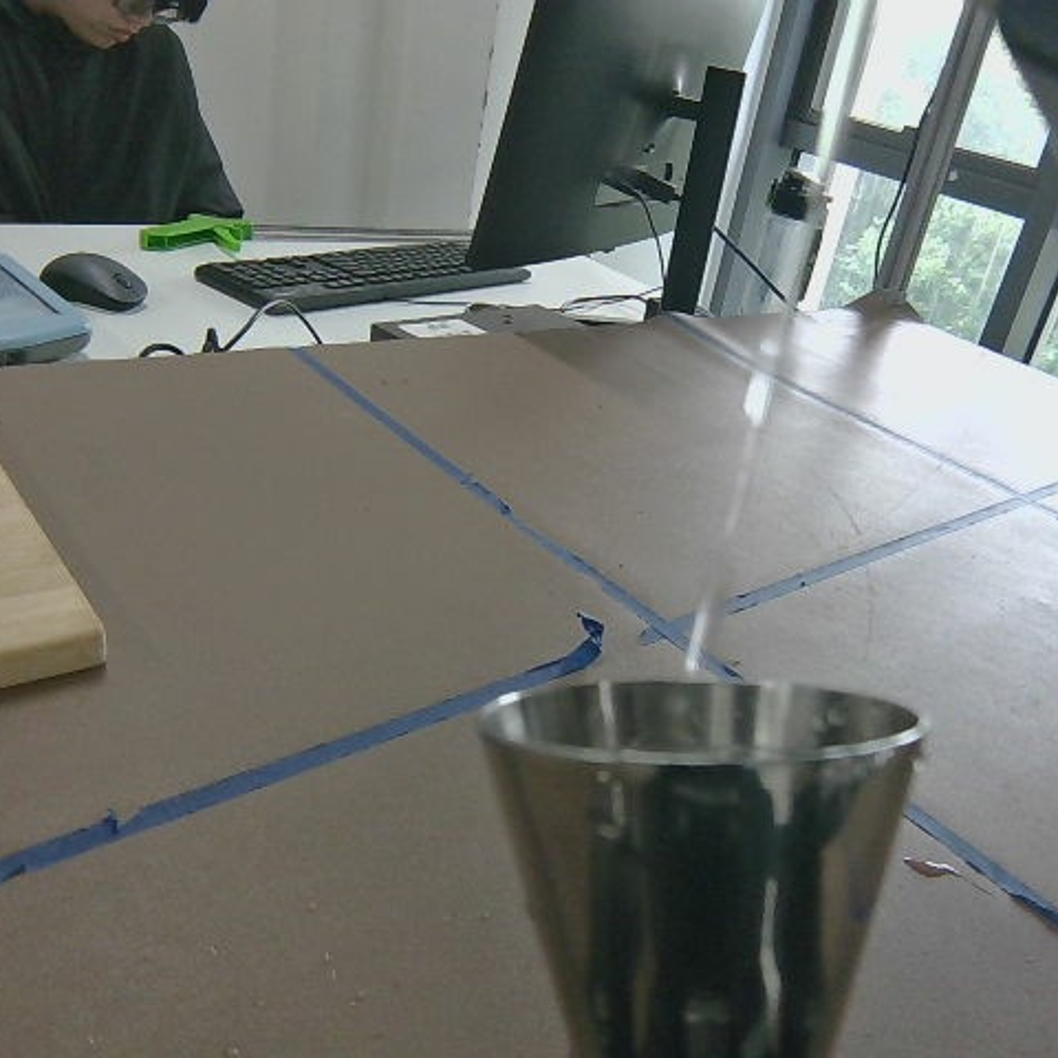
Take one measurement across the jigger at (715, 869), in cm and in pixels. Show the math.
Real size ≈ 7.3 cm
Endpoints: (521, 869), (882, 869)
Apparent size = 882 - 521 = 361 px
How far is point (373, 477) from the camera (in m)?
0.598
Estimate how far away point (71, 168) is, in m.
1.331
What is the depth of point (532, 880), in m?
0.199
